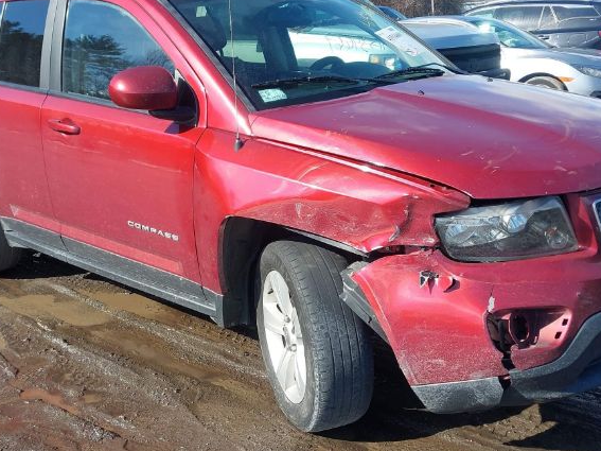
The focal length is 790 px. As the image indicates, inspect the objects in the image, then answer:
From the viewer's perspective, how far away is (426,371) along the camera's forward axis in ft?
9.32

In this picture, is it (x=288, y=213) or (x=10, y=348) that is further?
(x=10, y=348)

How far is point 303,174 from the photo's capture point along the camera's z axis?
3.06 meters

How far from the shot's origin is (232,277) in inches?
142

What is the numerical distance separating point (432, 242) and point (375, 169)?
0.35 meters

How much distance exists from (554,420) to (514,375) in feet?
2.85

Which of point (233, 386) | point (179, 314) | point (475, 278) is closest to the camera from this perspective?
point (475, 278)

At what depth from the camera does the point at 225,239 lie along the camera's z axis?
137 inches

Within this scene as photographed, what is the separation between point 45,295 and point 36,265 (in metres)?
0.71

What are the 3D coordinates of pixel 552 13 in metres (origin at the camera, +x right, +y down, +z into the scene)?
(4.47, -3.76, 14.01)

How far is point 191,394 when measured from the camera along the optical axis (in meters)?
3.81

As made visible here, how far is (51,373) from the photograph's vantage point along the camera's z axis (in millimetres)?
4055

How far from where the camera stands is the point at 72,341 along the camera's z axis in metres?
4.43

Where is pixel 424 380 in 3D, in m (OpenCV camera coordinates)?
(0.45, 0.56, 2.86)

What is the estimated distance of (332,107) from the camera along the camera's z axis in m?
3.39

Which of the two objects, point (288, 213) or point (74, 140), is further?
point (74, 140)

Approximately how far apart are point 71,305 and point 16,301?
1.31ft

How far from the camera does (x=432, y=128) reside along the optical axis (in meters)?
3.07

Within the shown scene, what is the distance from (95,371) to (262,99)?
1690mm

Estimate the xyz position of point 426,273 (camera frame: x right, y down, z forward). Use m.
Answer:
(0.44, 0.17, 2.74)

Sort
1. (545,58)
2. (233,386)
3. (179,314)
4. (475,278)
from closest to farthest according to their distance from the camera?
(475,278), (233,386), (179,314), (545,58)

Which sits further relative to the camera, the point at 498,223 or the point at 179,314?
the point at 179,314

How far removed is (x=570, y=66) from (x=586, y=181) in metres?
8.91
